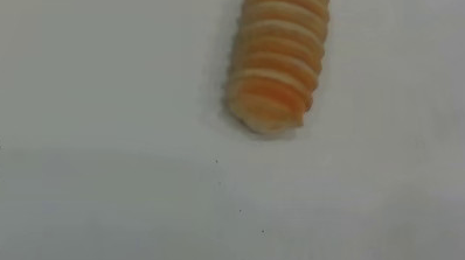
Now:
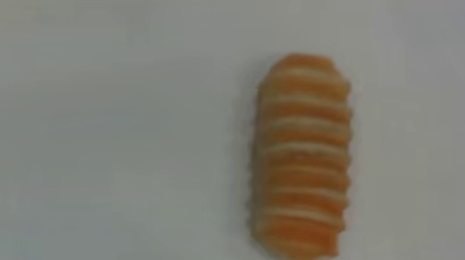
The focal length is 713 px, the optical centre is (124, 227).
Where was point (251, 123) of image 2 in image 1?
[236, 21]
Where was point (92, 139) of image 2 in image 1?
[86, 14]
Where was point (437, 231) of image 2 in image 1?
[398, 128]
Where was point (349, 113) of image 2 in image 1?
[327, 16]
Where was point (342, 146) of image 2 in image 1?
[318, 36]
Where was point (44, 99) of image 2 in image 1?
out of view
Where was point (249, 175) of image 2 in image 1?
[228, 62]
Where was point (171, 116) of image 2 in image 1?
[162, 6]
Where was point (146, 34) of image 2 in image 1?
out of view
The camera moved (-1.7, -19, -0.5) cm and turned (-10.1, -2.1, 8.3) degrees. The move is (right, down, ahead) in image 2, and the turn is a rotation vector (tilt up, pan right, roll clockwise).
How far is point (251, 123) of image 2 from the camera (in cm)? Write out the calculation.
Same point in image 1: (236, 21)
Lens distortion: small
Corrected for the turn = (236, 21) rotated by (10.1, 2.1, -8.3) degrees = (229, -143)
Disparity in y = -143 − 123 = -266 px
Pixels from centre = -143 − 227 = -370 px
Depth = (focal length × move down − pixels from centre × move ahead) / disparity = (713 × (-19) − (-370) × (-0.5)) / (-266) = (-13547 − 185) / (-266) = -13732 / (-266) = 51.6 cm
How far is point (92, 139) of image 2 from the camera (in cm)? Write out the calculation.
Same point in image 1: (86, 14)
Lens distortion: small
Corrected for the turn = (86, 14) rotated by (10.1, 2.1, -8.3) degrees = (68, -124)
Disparity in y = -124 − 139 = -263 px
Pixels from centre = -124 − 227 = -351 px
Depth = (focal length × move down − pixels from centre × move ahead) / disparity = (713 × (-19) − (-351) × (-0.5)) / (-263) = (-13547 − 175.5) / (-263) = -13722.5 / (-263) = 52.2 cm
